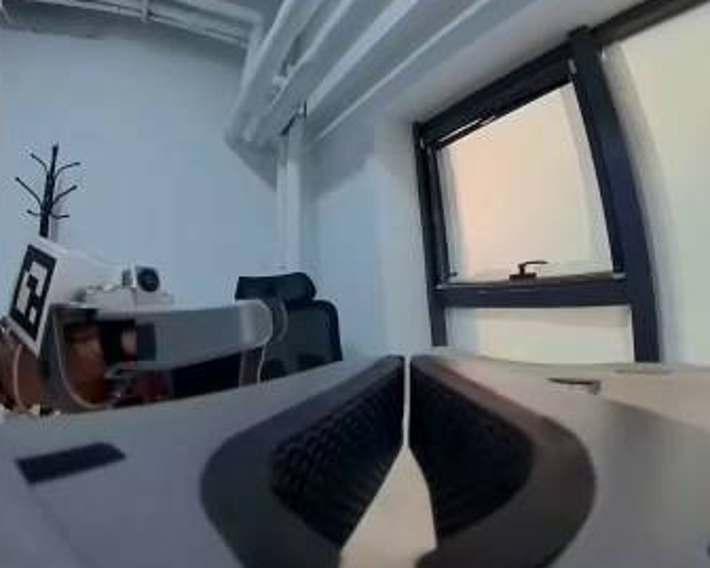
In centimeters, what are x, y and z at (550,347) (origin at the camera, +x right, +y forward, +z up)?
(70.6, 107.4, -26.8)

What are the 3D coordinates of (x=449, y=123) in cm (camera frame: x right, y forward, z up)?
(43.1, 130.0, 73.7)

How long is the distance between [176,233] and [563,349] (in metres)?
2.146

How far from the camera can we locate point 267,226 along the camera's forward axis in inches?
87.72

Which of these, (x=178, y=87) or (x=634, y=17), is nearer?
(x=634, y=17)

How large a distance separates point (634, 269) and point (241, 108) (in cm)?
196.9

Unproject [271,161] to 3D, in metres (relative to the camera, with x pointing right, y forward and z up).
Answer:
(-0.641, 2.229, 0.878)

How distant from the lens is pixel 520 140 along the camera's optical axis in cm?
105.6

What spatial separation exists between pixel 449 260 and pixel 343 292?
0.584 metres

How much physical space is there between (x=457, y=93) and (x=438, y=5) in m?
0.402

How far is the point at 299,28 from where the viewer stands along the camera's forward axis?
974 millimetres

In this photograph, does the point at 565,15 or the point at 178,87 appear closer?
the point at 565,15

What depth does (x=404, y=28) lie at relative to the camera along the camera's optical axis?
1.001 m

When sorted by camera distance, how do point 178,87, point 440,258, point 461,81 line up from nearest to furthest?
point 461,81 < point 440,258 < point 178,87

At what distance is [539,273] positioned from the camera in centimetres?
109.0

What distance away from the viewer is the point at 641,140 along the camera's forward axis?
2.215 ft

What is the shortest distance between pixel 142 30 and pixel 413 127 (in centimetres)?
213.8

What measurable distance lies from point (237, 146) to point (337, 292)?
1.284m

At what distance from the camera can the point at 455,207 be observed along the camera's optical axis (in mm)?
1427

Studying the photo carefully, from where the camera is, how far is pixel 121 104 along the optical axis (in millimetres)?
1671

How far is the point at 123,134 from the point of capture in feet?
5.593

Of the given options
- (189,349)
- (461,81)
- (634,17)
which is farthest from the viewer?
(461,81)

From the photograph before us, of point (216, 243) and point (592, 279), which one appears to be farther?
point (216, 243)
